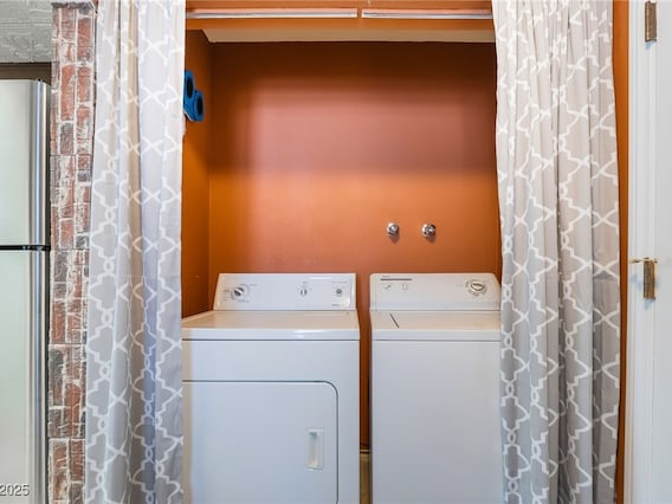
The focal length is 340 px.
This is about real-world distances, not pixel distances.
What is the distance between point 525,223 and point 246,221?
5.00 feet

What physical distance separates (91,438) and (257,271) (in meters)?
1.10

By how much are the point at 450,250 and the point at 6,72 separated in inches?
106

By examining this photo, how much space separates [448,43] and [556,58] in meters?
1.00

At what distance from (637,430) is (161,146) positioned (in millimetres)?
1986

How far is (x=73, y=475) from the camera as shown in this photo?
4.38 ft

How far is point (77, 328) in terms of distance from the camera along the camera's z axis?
1.34m

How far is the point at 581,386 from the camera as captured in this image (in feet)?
3.89

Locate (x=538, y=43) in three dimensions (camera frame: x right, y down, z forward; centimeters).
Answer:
(74, -76, 123)

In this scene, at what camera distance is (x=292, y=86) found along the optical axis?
208 centimetres

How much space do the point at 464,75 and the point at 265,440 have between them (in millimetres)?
2217

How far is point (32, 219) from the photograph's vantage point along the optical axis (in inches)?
54.2

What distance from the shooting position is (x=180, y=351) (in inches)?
50.1

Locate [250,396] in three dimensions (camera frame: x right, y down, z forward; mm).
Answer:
(-328, 557, 1306)

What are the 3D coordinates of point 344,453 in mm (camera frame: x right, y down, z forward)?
(35, 777, 1303)

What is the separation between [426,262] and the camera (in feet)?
6.79

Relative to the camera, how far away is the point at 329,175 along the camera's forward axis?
81.6 inches

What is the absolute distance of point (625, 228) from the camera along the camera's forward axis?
3.94 ft

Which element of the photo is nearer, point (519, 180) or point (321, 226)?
point (519, 180)

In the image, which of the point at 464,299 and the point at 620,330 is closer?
the point at 620,330

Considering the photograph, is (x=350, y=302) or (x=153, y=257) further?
(x=350, y=302)
